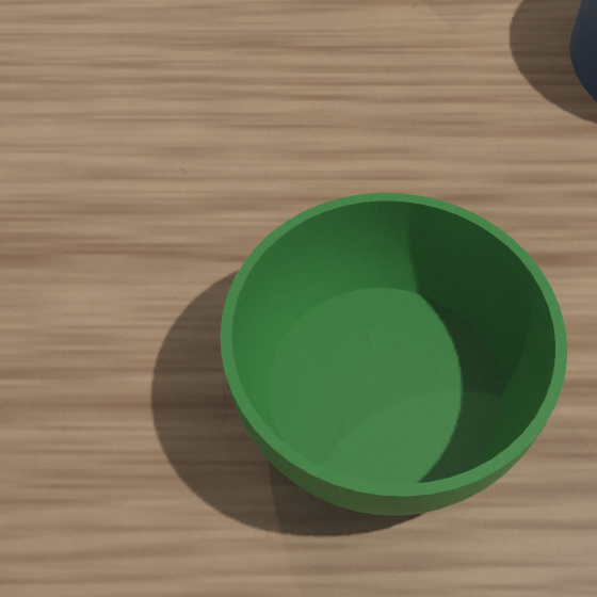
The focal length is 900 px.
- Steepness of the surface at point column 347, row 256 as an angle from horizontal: 73 deg
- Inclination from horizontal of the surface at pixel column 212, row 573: 0 deg
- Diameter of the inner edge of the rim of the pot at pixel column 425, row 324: 10 cm
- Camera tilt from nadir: 31 deg
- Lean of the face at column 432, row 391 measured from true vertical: 90 deg
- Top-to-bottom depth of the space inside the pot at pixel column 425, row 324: 4 cm
